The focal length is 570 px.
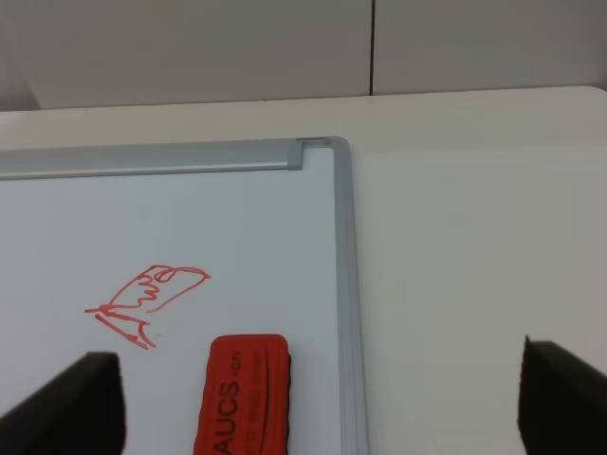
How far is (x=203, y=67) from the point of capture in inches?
27.21

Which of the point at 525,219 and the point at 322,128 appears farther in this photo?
the point at 322,128

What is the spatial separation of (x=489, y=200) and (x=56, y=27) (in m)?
0.513

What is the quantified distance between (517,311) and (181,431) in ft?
0.872

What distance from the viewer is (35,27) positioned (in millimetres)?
658

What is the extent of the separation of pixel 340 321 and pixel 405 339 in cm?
5.1

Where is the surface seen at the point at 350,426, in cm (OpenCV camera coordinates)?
(3.2, 13.0, 38.3)

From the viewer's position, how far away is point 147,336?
0.453 m

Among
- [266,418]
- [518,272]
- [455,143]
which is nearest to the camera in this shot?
[266,418]

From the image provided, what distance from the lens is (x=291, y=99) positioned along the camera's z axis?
715 mm

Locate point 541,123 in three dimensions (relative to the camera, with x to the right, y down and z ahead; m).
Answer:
(0.261, -0.117, 0.629)

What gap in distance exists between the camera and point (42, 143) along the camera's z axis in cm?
68.0

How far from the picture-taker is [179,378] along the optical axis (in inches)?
16.65

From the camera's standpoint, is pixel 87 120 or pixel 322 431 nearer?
pixel 322 431

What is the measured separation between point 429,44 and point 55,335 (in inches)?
19.72

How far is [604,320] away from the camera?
0.433m

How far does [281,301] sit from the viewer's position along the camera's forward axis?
46.7cm

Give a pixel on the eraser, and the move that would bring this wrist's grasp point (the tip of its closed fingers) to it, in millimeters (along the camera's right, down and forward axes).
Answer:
[242, 399], offset (-44, 81, 261)
